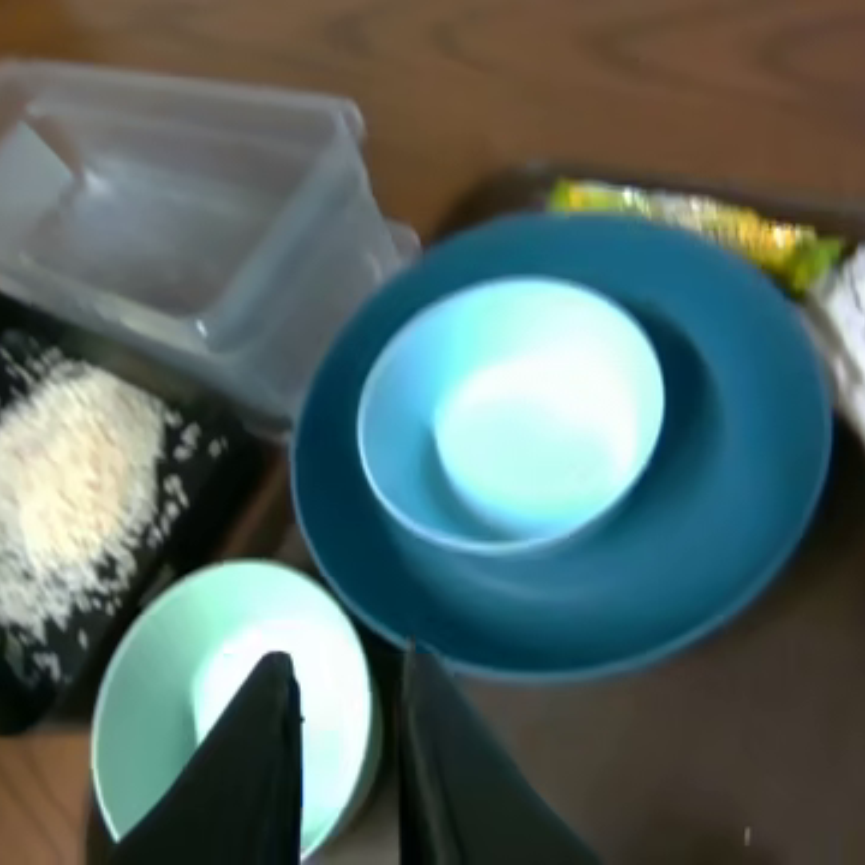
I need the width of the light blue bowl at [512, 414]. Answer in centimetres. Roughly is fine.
12cm

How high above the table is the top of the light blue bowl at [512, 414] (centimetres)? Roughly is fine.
5cm

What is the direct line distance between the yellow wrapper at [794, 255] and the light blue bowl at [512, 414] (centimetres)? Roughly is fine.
13cm

